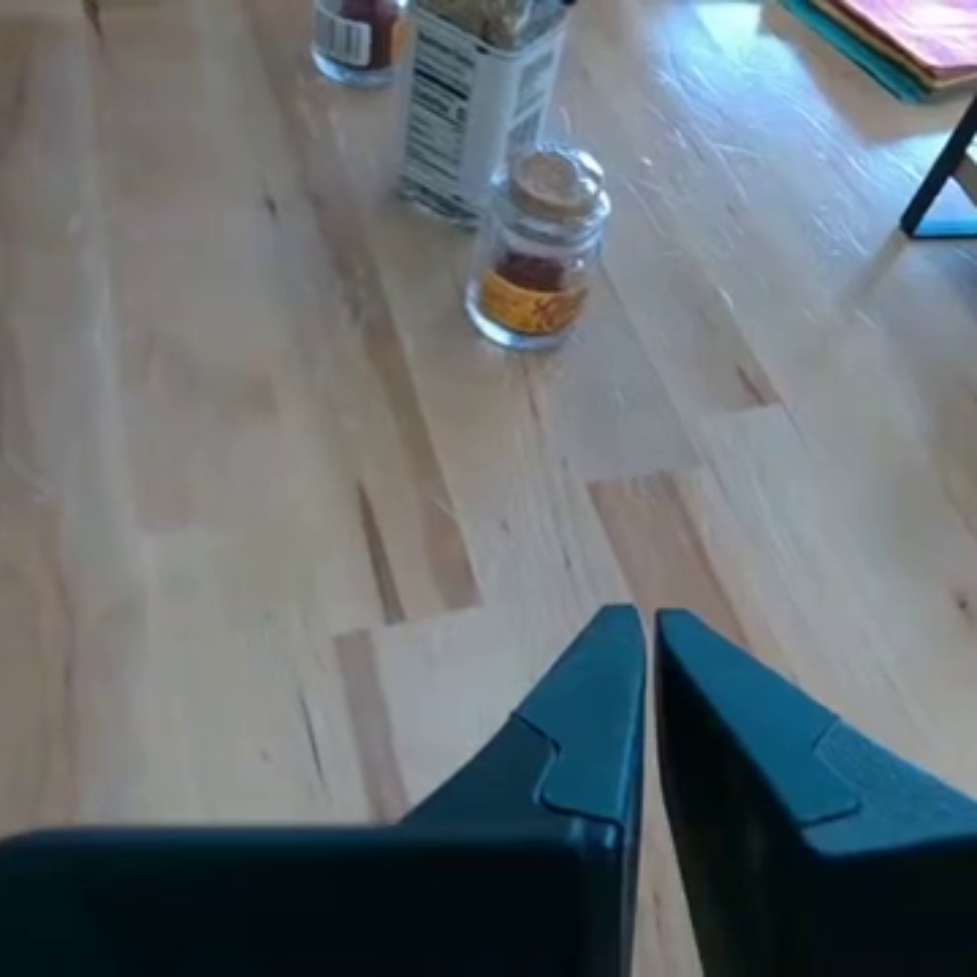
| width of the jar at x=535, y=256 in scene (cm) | 3.9 |
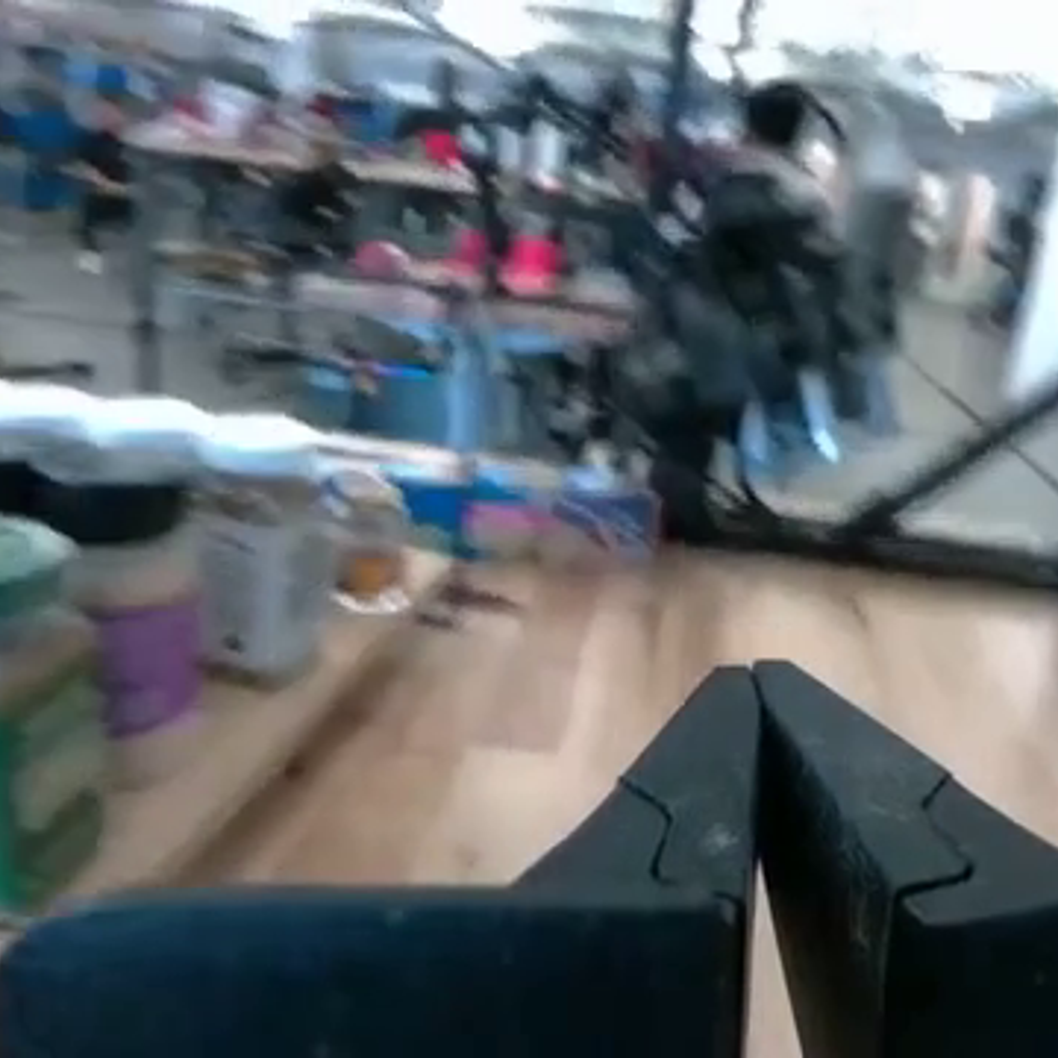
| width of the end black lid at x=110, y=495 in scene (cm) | 3.0 |
